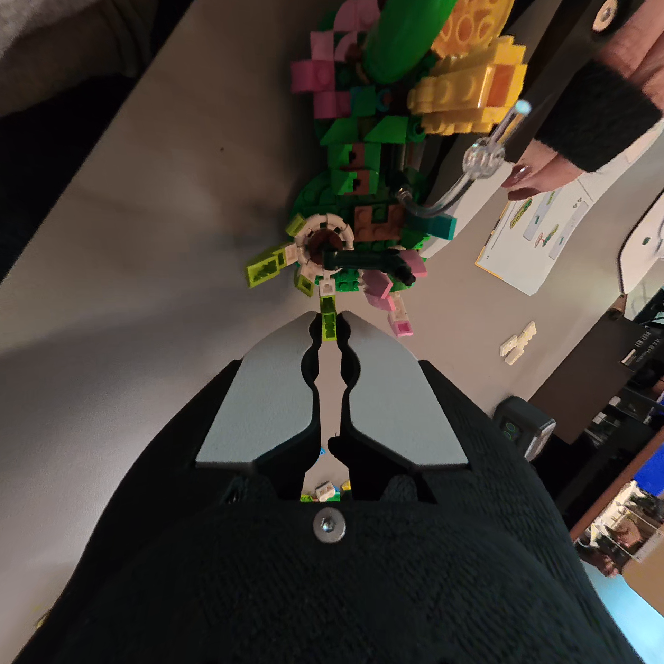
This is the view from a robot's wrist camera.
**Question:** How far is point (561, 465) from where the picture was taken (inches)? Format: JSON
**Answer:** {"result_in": 54.5}

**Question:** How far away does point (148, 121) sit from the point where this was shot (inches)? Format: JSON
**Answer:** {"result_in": 3.9}

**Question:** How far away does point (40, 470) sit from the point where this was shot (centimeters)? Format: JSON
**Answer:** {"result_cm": 13.5}

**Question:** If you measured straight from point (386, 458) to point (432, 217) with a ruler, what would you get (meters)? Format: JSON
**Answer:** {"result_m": 0.093}

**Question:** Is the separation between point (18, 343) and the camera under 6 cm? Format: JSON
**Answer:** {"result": false}

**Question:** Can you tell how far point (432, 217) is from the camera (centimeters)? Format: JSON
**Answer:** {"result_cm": 11.2}

